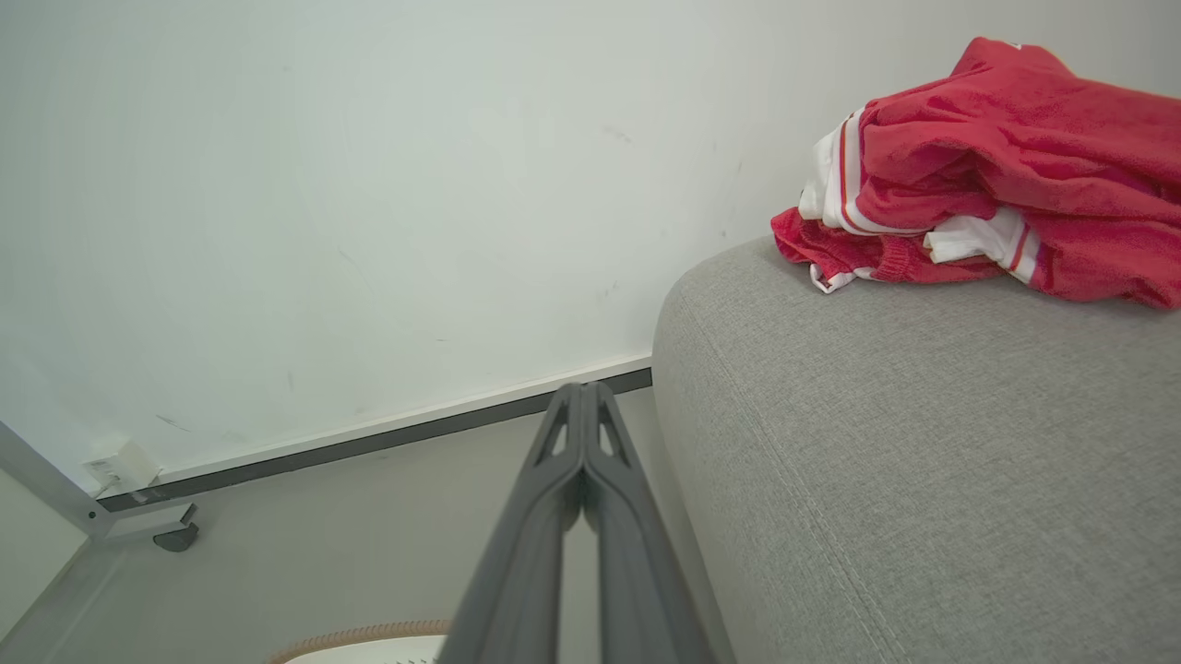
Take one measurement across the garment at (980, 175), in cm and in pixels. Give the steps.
Physical span ≈ 14.0 cm
Edge pixels: (975, 279), (987, 39)
Span in pixels = sqrt((987 - 975)^2 + (279 - 39)^2) = 240 px
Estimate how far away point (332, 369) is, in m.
0.78
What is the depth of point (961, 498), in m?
0.20
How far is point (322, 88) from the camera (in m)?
0.55
